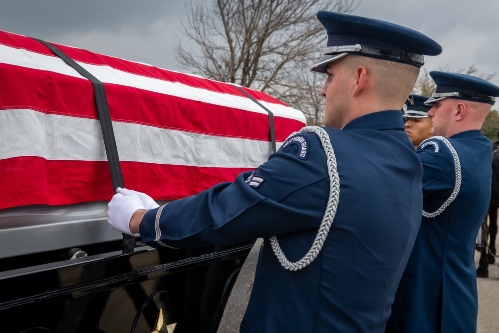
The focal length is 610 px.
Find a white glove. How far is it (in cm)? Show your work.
Location: (123, 211)
Edge pixels: (115, 229), (130, 194)
Size in the image = √((130 − 115)² + (229 − 194)²) = 38 px
True size ≈ 10.1 cm
Distance from the camera = focal length × true size / size in the image = 610 × 10.1 / 38 = 162.1 cm
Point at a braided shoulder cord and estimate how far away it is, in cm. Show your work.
Location: (328, 211)
Edge pixels: (300, 268), (327, 133)
Size in the image = √((327 − 300)² + (268 − 133)²) = 138 px
True size ≈ 31.1 cm
Distance from the camera = focal length × true size / size in the image = 610 × 31.1 / 138 = 137.5 cm
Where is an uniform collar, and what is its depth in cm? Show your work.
Location: (377, 121)
Edge pixels: (343, 126), (402, 119)
Size in the image = √((402 − 343)² + (126 − 119)²) = 59 px
True size ≈ 14.7 cm
Distance from the camera = focal length × true size / size in the image = 610 × 14.7 / 59 = 152.0 cm
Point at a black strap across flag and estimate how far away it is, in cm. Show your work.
Location: (105, 128)
Edge pixels: (52, 44), (134, 246)
Size in the image = √((134 − 52)² + (246 − 44)²) = 218 px
True size ≈ 64.5 cm
Distance from the camera = focal length × true size / size in the image = 610 × 64.5 / 218 = 180.5 cm
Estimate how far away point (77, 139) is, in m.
1.771
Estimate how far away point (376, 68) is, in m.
1.501
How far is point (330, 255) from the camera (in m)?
1.390
